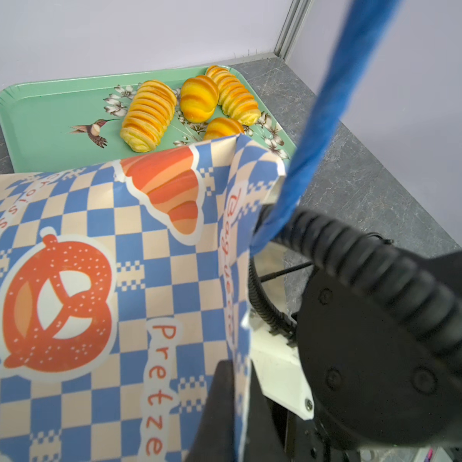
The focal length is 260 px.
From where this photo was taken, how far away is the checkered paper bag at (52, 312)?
14.1 centimetres.

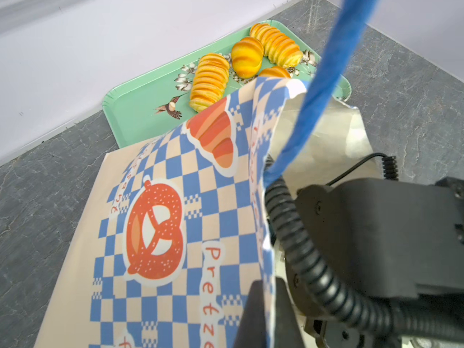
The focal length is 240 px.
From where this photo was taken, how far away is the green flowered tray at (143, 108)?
49.8 centimetres.

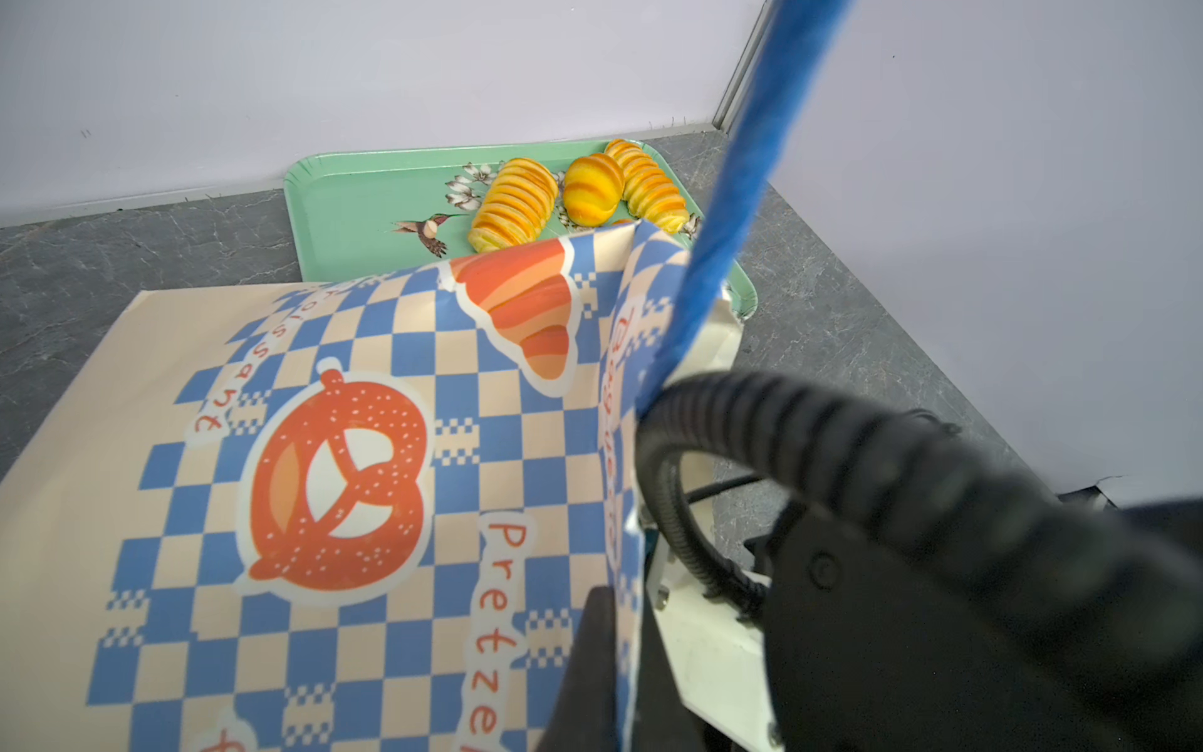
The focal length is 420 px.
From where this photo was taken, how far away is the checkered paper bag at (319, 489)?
15.2 centimetres.

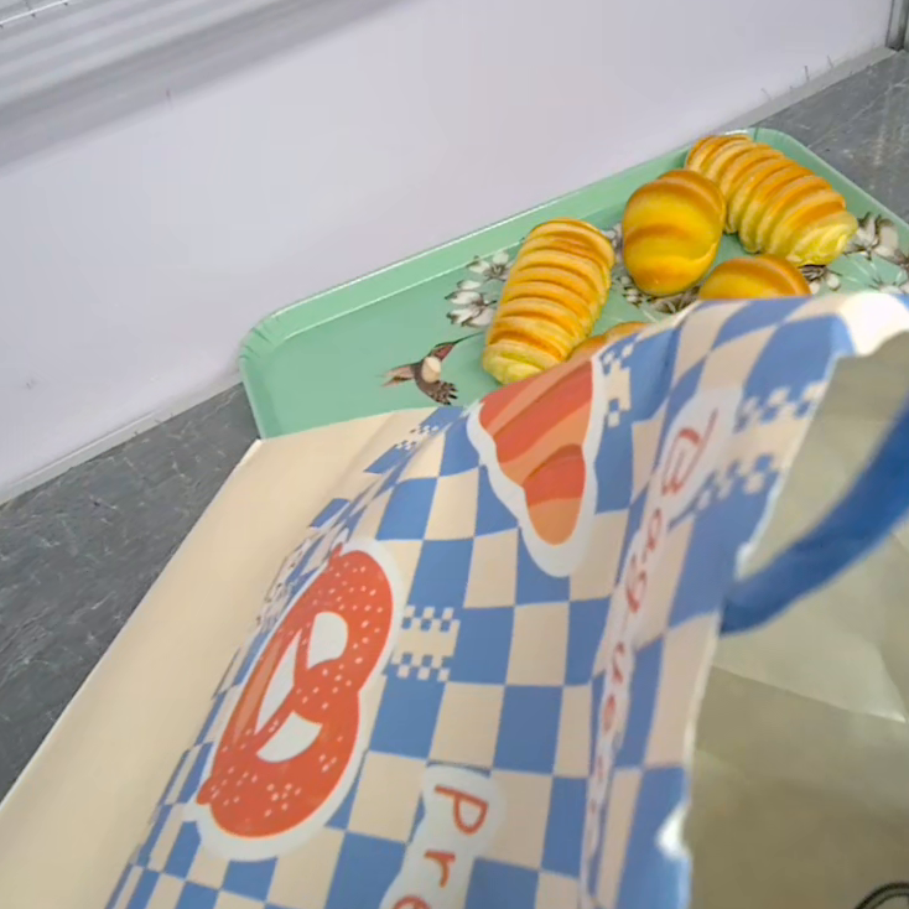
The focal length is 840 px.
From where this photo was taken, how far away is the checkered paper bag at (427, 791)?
13.2 centimetres.

